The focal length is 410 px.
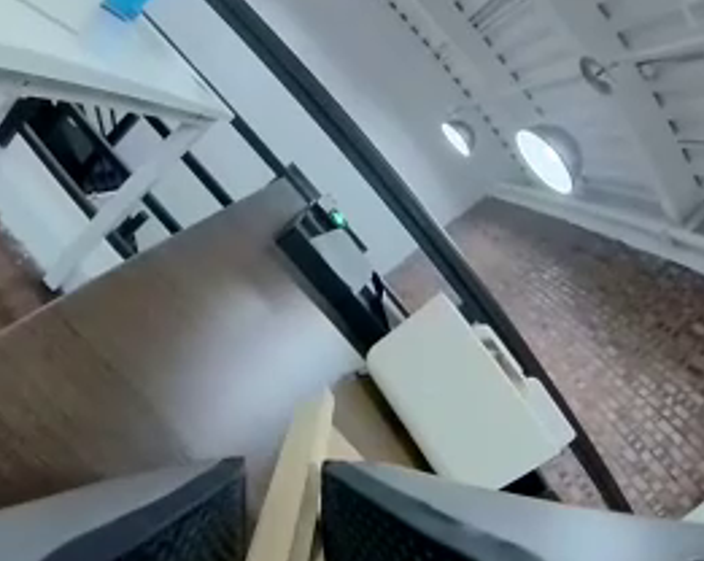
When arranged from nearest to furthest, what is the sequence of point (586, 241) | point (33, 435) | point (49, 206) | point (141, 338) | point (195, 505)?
point (195, 505) < point (33, 435) < point (141, 338) < point (49, 206) < point (586, 241)

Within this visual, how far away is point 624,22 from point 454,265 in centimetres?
272.4

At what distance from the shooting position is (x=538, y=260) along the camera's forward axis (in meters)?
4.393

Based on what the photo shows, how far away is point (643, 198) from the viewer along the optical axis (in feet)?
12.573

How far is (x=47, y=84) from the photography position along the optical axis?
334mm

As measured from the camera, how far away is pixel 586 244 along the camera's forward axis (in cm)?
404.6

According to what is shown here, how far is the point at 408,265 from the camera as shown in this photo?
20.162 feet

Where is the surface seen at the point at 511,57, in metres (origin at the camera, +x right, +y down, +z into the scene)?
(1.849, -2.456, 4.119)

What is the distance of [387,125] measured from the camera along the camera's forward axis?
5422mm

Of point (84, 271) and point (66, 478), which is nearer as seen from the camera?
point (66, 478)

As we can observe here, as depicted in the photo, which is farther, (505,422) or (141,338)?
(505,422)

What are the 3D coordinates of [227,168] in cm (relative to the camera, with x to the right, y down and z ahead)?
(-161.1, -146.8, 502.1)

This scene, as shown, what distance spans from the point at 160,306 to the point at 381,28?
231.06 inches

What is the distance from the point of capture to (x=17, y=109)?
3.253 ft

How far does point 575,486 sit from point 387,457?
8.067ft

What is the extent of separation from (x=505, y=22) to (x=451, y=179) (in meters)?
2.421

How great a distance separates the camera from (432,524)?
75mm

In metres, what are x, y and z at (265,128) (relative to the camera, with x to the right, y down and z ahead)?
(-1.148, -2.079, 5.199)

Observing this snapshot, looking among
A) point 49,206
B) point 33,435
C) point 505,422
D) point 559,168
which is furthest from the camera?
point 559,168

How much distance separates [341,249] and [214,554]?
2.137 ft

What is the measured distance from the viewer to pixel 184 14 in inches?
177.52

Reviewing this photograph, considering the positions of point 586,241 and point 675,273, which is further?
point 586,241

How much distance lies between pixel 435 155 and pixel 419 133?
0.388 m
